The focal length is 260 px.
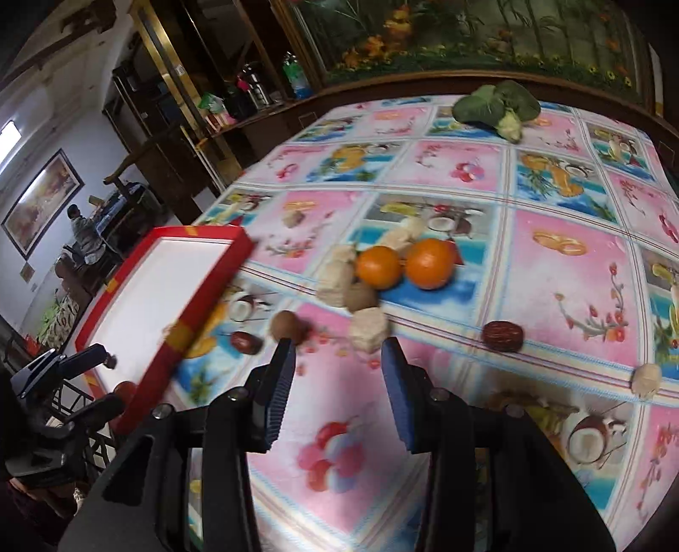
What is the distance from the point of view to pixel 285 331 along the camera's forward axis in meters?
0.171

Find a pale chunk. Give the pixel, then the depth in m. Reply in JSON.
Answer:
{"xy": [368, 329], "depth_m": 0.154}

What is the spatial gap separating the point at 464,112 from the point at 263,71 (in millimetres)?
1716

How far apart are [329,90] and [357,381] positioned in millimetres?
1467

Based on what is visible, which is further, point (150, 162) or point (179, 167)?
point (179, 167)

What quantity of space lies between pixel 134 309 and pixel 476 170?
47.1cm

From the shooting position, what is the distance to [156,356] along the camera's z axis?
0.184 m

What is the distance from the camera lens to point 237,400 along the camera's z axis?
72mm

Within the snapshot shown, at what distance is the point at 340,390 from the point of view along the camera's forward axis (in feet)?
0.495

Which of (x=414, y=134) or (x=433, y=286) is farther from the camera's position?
(x=414, y=134)

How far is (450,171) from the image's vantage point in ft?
0.847

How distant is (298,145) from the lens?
1.538ft

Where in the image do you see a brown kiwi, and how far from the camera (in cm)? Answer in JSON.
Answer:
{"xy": [287, 325], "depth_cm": 17.1}

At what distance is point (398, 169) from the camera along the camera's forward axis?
0.965ft

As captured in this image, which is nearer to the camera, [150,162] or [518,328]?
[518,328]

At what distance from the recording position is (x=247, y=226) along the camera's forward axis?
1.076 ft

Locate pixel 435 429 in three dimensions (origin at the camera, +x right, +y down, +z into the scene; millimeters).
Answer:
(29, 44, 64)

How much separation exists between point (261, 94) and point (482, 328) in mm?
1911

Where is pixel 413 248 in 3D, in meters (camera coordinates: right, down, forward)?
(0.051, -0.021, 0.169)
